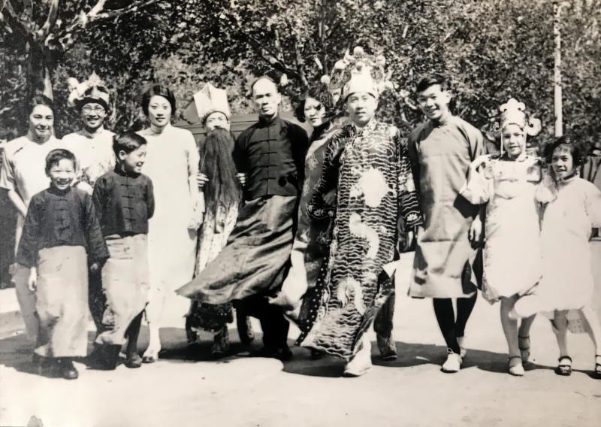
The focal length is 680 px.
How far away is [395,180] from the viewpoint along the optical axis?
4496mm

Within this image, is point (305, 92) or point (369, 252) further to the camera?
point (305, 92)

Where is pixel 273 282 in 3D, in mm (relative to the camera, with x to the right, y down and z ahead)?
(-195, 489, 4828)

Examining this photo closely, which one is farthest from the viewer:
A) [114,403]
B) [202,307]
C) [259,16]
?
[259,16]

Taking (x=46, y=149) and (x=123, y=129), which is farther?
(x=123, y=129)

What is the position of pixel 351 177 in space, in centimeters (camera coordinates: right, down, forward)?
(34, -24, 450)

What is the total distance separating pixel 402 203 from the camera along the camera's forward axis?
14.7 ft

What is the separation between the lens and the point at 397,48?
506 centimetres

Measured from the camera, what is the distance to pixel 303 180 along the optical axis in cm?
499

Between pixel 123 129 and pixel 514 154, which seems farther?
pixel 123 129

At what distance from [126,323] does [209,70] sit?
2.52 meters

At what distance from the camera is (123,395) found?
14.0 ft

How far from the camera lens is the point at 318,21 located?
593 centimetres

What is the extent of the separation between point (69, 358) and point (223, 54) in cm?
294

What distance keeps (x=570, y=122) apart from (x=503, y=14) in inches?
35.2

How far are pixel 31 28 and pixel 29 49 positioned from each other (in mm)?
215

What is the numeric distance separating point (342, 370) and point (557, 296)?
146 cm

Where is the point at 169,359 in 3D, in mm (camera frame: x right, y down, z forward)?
(-946, 1054, 4895)

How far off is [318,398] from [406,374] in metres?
0.69

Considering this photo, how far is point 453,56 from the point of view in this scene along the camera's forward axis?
4.94m

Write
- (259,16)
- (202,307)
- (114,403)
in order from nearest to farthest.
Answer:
(114,403) < (202,307) < (259,16)

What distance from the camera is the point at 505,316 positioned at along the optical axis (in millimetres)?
4367

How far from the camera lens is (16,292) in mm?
4570
